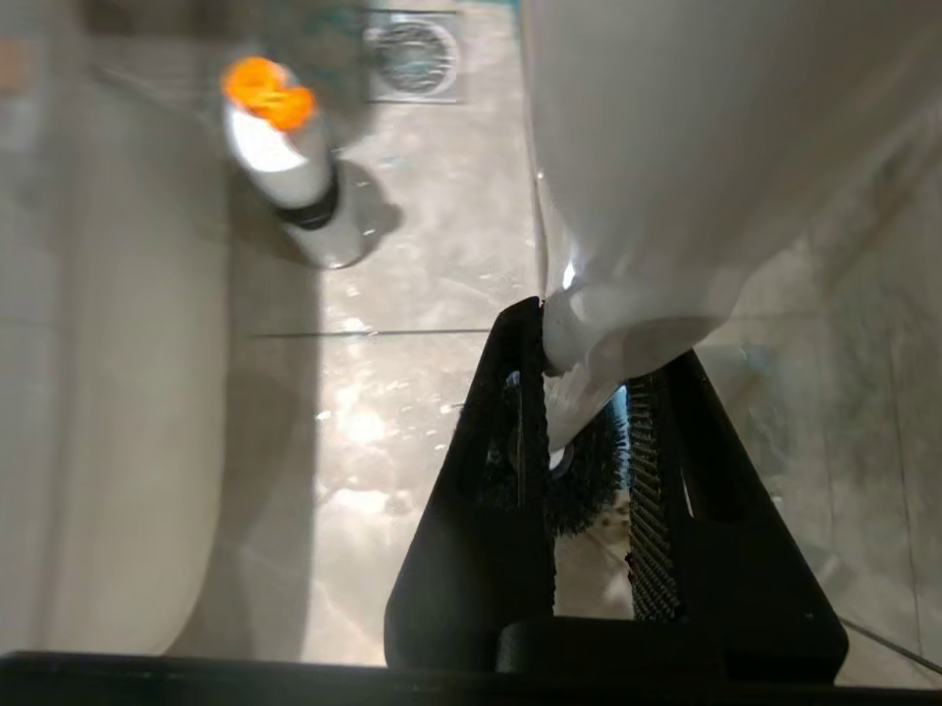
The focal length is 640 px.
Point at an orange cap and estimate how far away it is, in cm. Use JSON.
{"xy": [255, 81], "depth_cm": 37.0}
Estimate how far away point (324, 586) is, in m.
0.59
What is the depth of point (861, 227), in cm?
69.6
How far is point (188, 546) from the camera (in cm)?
53.6
